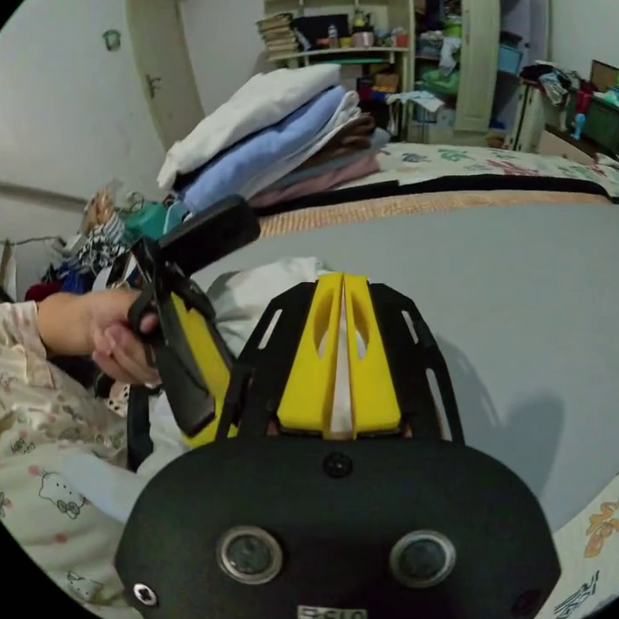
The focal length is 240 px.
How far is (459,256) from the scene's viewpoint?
1.488 feet

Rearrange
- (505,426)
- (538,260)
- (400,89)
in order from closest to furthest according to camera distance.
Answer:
(505,426)
(538,260)
(400,89)

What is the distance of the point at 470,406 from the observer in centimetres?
27.8

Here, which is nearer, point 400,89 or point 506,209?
point 506,209

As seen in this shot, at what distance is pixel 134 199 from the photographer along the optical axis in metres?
2.18

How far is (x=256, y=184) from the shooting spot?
2.092 feet

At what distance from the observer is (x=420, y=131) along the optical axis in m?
2.60

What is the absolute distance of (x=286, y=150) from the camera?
0.58 meters

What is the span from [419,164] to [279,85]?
0.62 metres

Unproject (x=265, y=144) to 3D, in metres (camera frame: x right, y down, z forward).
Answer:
(-0.131, -0.440, 0.543)

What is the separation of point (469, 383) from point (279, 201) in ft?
2.34

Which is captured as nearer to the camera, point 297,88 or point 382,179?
point 297,88

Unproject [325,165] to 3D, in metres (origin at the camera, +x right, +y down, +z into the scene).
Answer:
(0.046, -0.477, 0.698)

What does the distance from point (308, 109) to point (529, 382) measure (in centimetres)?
85.1

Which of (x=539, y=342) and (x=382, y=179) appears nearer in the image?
(x=539, y=342)

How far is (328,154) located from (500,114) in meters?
4.19

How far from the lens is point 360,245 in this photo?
0.53 metres

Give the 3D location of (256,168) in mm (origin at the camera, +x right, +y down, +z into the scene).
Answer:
(-153, -380, 572)

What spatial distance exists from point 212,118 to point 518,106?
3819 mm

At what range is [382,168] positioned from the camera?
79.4 centimetres

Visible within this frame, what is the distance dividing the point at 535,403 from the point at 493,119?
456.4cm

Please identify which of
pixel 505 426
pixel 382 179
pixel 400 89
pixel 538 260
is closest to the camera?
pixel 505 426

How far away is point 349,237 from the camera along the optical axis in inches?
22.00
